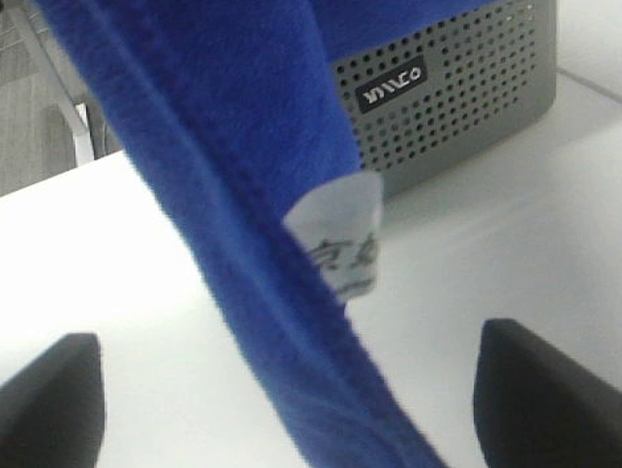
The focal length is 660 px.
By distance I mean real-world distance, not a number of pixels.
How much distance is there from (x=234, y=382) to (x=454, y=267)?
17.3 centimetres

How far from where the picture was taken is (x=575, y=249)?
0.463 meters

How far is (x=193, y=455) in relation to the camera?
0.402 meters

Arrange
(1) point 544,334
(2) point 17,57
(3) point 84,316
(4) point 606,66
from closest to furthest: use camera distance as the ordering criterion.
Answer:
(1) point 544,334 < (3) point 84,316 < (4) point 606,66 < (2) point 17,57

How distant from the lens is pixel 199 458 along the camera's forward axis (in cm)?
40.0

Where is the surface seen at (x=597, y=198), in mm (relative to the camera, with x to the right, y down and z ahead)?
(210, -27, 499)

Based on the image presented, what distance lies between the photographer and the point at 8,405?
0.295 ft

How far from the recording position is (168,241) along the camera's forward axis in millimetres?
580

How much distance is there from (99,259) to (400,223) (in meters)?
0.266

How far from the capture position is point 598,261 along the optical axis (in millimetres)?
450

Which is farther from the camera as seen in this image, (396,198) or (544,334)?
(396,198)

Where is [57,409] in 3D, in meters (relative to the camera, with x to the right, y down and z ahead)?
(-0.037, 0.026, 0.098)

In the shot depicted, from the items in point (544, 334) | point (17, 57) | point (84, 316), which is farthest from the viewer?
point (17, 57)

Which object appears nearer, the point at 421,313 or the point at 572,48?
the point at 421,313

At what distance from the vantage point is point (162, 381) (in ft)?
1.492

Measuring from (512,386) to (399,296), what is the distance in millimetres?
362

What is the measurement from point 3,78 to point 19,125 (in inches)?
24.50

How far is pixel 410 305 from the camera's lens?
0.457 metres

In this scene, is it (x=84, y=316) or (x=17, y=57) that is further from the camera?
(x=17, y=57)

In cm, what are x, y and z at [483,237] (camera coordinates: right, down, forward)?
(12.6, 0.3, 49.2)

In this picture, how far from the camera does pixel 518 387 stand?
0.104 m

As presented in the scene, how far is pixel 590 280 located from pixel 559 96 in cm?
23.9

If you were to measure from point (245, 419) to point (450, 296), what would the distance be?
0.158m
